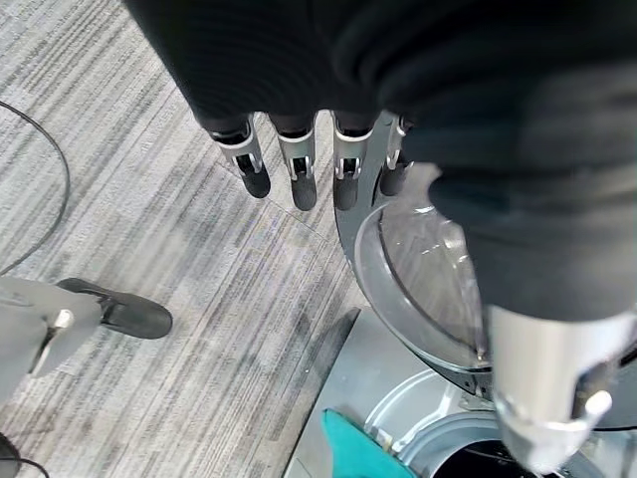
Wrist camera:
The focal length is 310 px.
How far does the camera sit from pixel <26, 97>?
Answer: 0.455 metres
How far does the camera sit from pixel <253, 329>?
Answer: 0.635 metres
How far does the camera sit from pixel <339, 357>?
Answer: 0.730 metres
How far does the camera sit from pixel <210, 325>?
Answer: 0.592 metres
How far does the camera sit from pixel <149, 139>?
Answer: 0.533 metres
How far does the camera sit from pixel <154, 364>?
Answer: 0.548 metres
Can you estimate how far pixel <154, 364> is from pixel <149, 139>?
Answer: 0.389 metres
